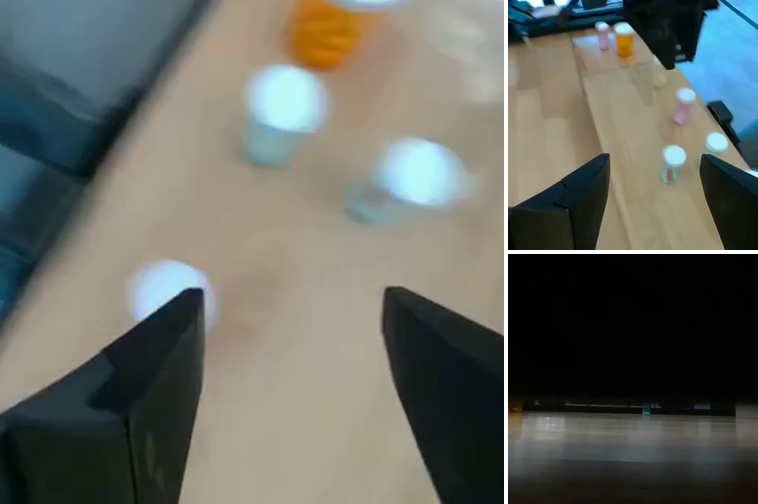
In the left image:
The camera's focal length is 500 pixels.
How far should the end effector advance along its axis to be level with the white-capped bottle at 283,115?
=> 9.4 cm
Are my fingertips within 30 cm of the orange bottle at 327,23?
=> Yes
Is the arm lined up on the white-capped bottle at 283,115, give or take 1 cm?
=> No
